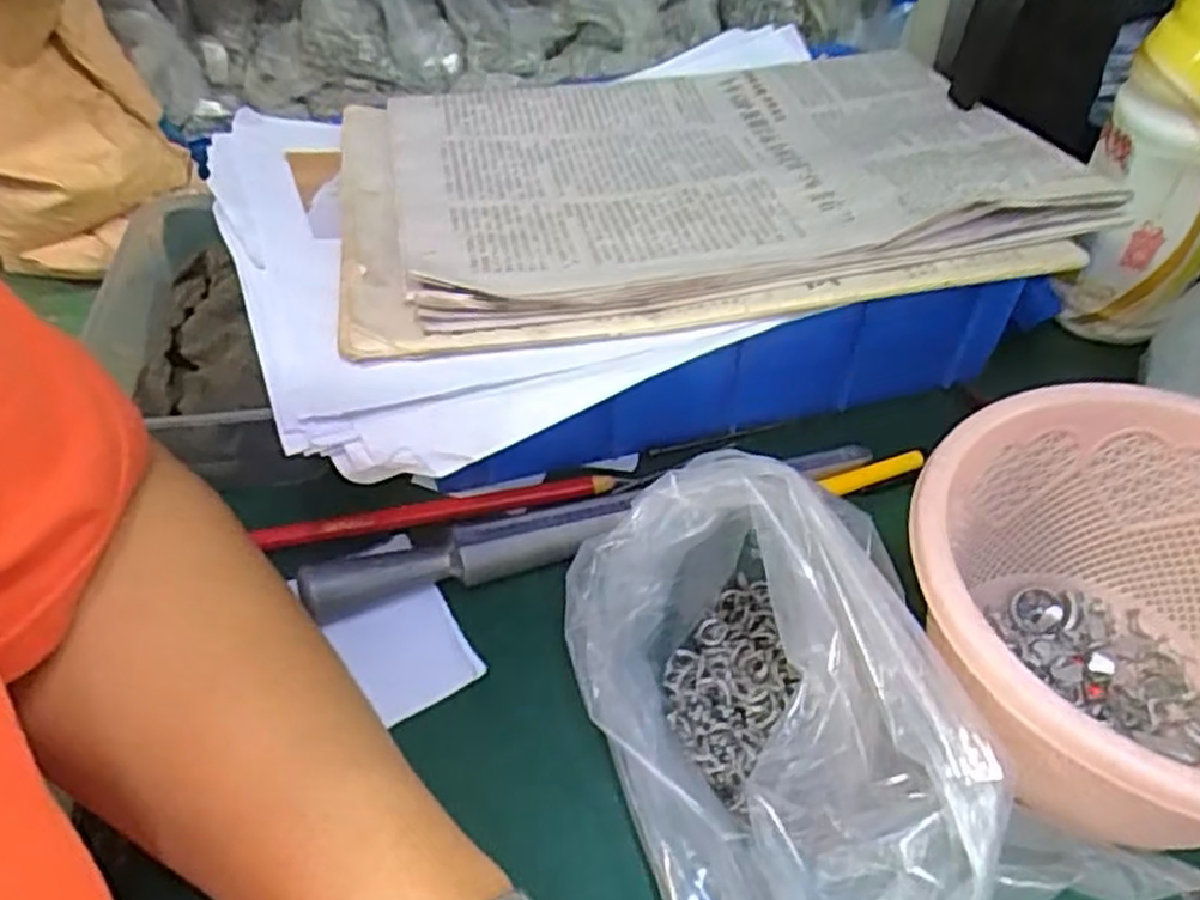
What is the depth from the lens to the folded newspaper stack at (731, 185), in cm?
38.9
